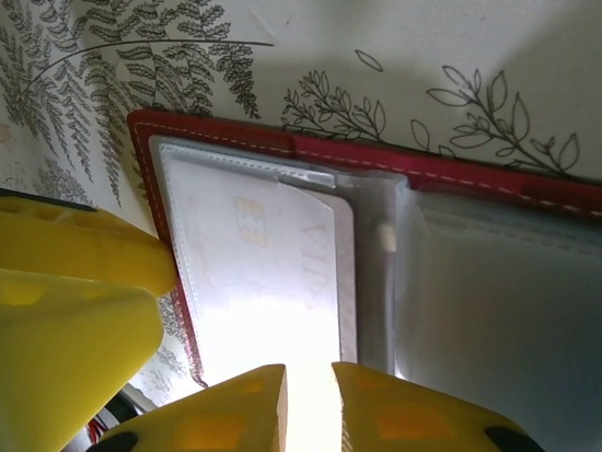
### Depth-wise, point x=187, y=342 or point x=548, y=429: which comes first?
point x=548, y=429

### Distance of point x=217, y=26 relative to point x=62, y=294? Report lengths in meters.
0.066

### What distance is there between point x=414, y=102 and point x=143, y=220? Report lengths in meters.
0.109

### Which has more distance from the camera: point x=414, y=102 or point x=143, y=220?
point x=143, y=220

### From the camera, how far is point x=217, y=26? Report lengths in meters.
0.088

### Give me the range from the camera to point x=62, y=294. Report lengths in meters.
0.092

